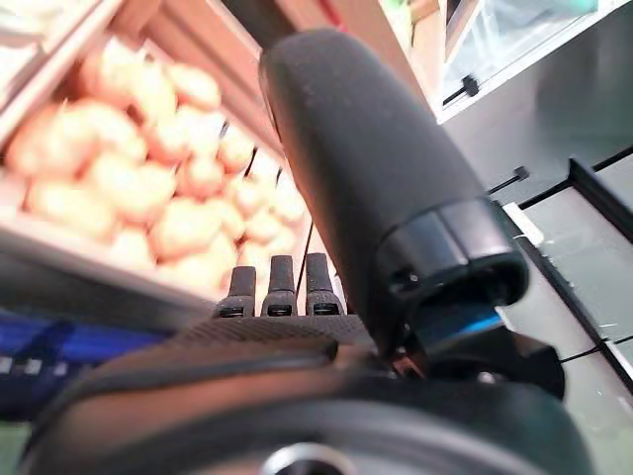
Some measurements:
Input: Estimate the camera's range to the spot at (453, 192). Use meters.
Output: 0.055 m
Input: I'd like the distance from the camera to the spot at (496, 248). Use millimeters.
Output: 51 mm
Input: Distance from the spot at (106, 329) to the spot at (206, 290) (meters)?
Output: 0.123 m
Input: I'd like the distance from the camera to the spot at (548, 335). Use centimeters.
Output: 152.5 cm
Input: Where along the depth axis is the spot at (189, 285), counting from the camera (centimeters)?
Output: 34.2 cm
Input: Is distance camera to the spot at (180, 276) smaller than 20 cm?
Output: no
